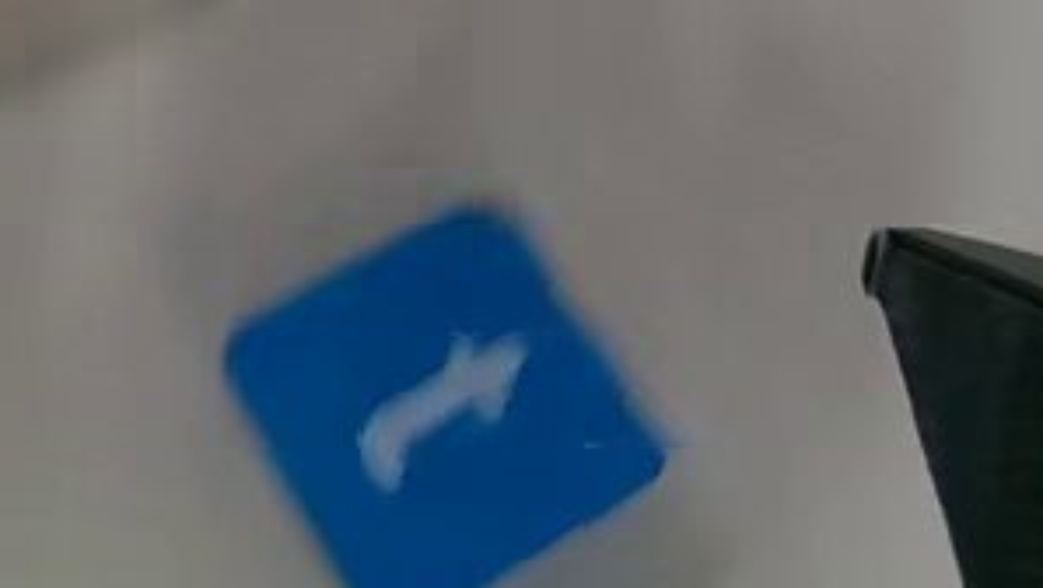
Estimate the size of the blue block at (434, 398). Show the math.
Physical span ~ 3.2 cm
Edge pixels: (354, 262), (527, 555)
Apparent span = sqrt((527 - 354)**2 + (555 - 262)**2) = 340 px
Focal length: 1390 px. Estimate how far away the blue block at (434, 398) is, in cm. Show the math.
Distance = focal length * physical span / apparent span = 1390 * 3.2 / 340 = 13.1 cm
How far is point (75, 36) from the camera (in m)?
0.15
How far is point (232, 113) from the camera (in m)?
0.15
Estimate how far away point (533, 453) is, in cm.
12.5
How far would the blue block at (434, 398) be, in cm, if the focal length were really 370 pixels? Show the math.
Distance = focal length * physical span / apparent span = 370 * 3.2 / 340 = 3.5 cm
